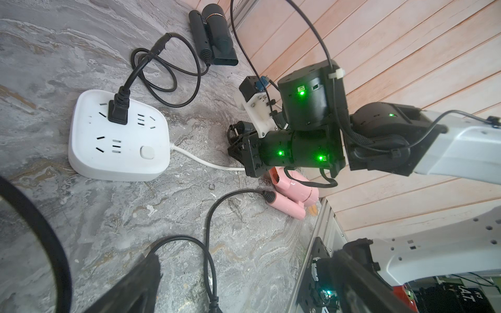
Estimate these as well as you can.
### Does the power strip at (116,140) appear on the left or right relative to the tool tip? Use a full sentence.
The lateral correction needed for the power strip at (116,140) is to the left.

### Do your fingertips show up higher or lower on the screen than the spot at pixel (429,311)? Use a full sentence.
The fingertips are higher in the frame.

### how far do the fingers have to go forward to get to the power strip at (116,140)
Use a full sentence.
Along the tool axis, the power strip at (116,140) sits beyond the tool tip by 4.8 inches.

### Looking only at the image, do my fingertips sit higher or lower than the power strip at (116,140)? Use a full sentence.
In the image, the fingertips appear lower than the power strip at (116,140).

